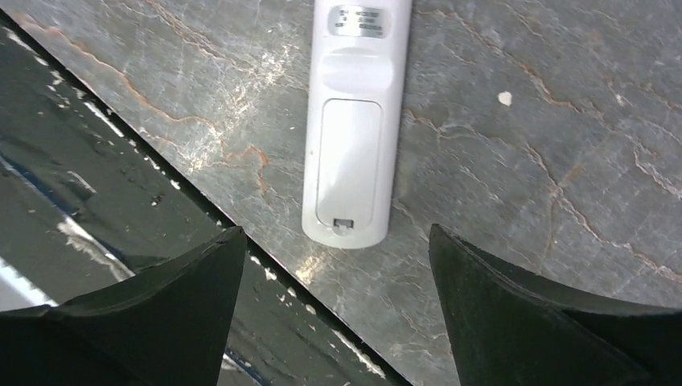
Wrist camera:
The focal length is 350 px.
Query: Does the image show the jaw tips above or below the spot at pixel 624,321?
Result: Above.
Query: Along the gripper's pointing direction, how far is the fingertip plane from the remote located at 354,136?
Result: About 4.3 cm.
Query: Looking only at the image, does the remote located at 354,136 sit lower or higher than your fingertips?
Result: Higher.
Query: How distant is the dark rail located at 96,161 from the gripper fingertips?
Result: About 14.9 cm.
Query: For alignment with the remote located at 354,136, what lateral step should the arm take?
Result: 0.9 cm to the right.
